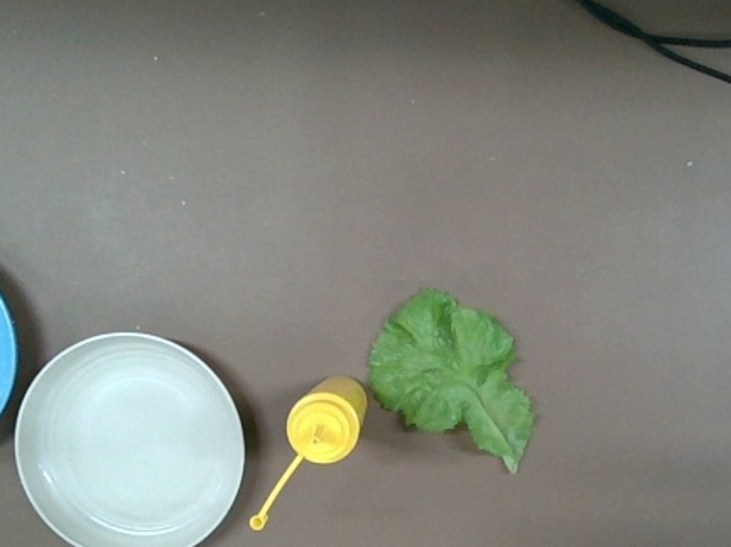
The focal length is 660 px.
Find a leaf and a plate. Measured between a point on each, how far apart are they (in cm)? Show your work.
Leaf: pixel (441, 357), depth ≈ 55.4 cm
Plate: pixel (130, 444), depth ≈ 57.1 cm
Gap across the image ≈ 28.2 cm
Depth gap = 57.1 - 55.4 = 1.7 cm
Straight-line distance = √(gap across the image² + depth gap²) = √(28.2² + 1.7²) = 28.3 cm
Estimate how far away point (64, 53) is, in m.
0.552
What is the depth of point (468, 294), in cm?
56.2
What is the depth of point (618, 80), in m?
0.545
